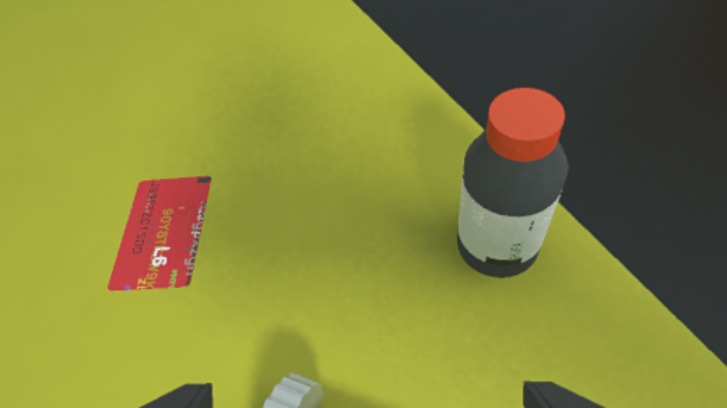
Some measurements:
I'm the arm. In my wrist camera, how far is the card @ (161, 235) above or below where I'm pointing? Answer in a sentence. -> Looking through the wrist camera, the vertical separation between the gripper's forward line and the card @ (161, 235) is 0.6 inches up.
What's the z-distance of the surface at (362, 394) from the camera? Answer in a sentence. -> From the lens, the surface at (362, 394) is about 10.2 inches away.
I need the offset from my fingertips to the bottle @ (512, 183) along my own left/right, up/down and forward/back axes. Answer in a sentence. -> From the current fingertip position, the bottle @ (512, 183) is reached by moving 2.5 inches to the right, 2.2 inches up and 3.3 inches forward.
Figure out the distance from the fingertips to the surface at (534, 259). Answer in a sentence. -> From the end effector fingertips to the surface at (534, 259) it is 6.7 inches.
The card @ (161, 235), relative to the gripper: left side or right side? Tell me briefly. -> Measured against the claw, the card @ (161, 235) lies left.
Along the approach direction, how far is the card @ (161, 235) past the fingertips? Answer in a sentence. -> The fingertips would come level with the card @ (161, 235) after a forward move of 7.3 inches.
